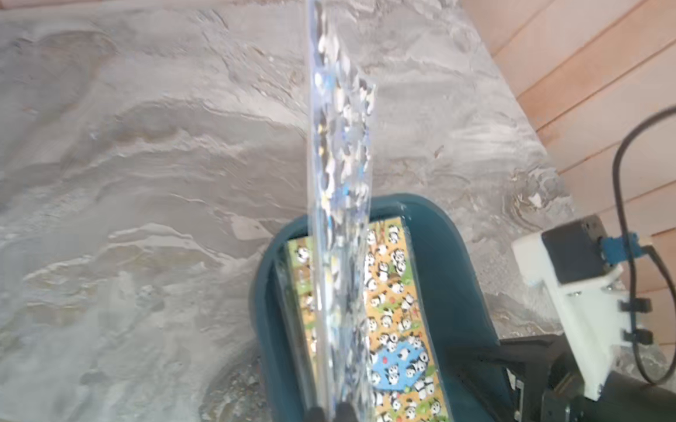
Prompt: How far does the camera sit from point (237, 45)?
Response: around 37.3 cm

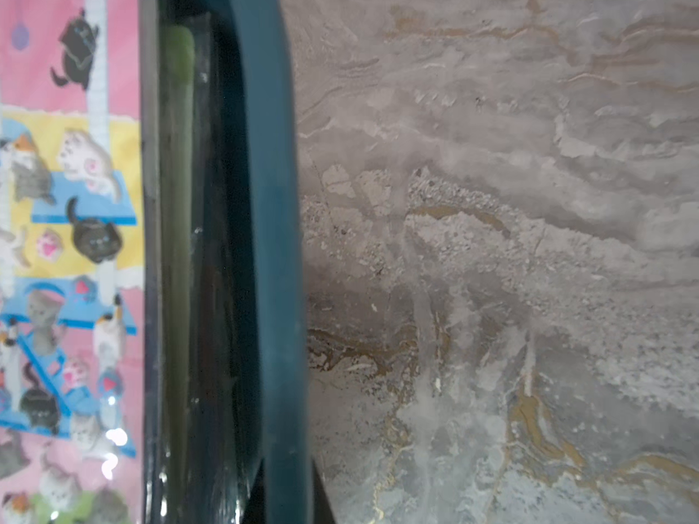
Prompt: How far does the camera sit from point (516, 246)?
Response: around 16.3 cm

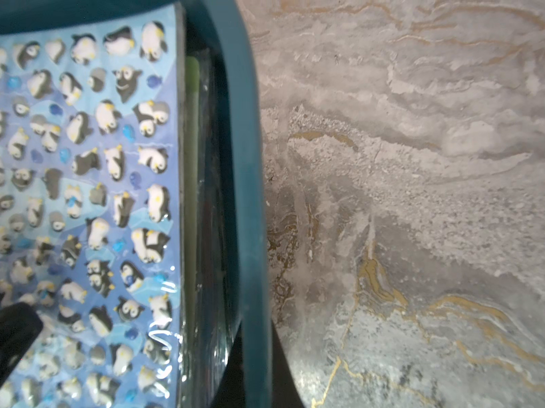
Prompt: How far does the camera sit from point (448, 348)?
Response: around 12.5 cm

